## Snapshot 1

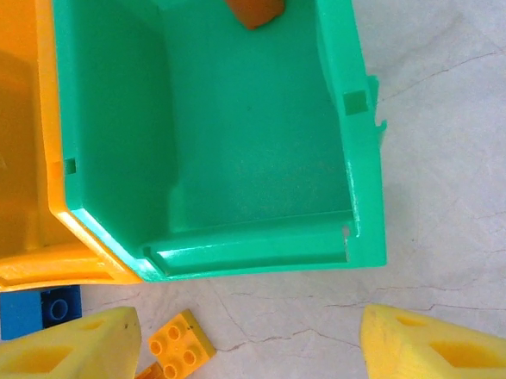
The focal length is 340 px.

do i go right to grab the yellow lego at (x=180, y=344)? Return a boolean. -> false
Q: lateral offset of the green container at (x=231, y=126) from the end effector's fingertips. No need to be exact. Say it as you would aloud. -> one centimetre to the left
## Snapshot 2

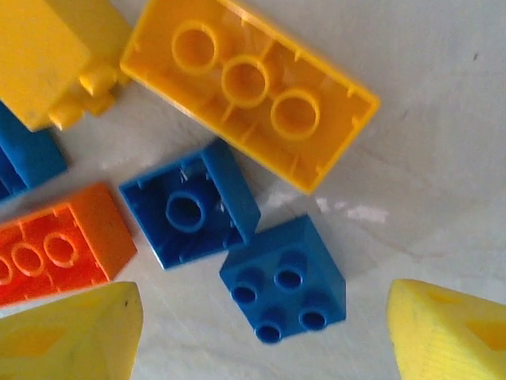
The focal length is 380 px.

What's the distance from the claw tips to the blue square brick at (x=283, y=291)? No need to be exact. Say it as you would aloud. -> three centimetres
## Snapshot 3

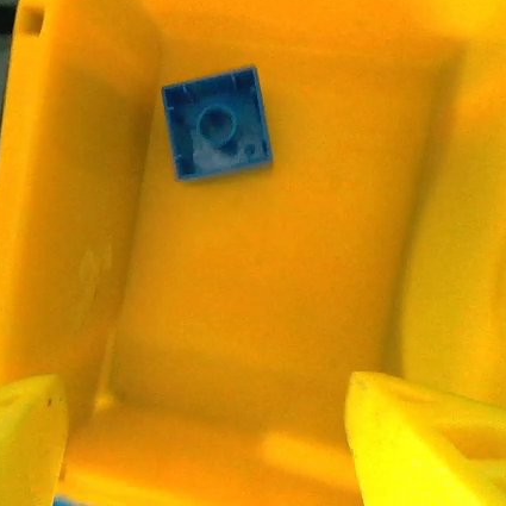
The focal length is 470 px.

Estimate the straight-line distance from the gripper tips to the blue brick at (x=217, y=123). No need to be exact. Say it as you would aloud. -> nine centimetres
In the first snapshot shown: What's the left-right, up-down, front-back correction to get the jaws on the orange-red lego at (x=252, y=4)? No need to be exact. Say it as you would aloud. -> zero centimetres to the right; eight centimetres up; thirteen centimetres forward
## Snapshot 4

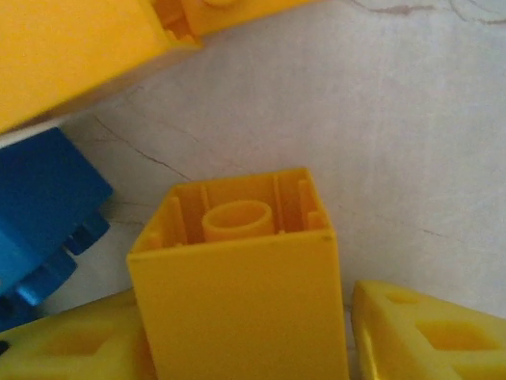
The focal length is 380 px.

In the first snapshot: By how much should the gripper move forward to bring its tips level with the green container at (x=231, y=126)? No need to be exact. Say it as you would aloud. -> thirteen centimetres
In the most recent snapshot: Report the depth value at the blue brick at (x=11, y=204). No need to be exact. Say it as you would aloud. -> six centimetres
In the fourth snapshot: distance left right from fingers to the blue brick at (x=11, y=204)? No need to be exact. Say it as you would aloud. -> four centimetres to the left
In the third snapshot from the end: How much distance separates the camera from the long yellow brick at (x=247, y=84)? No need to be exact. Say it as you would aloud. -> eleven centimetres
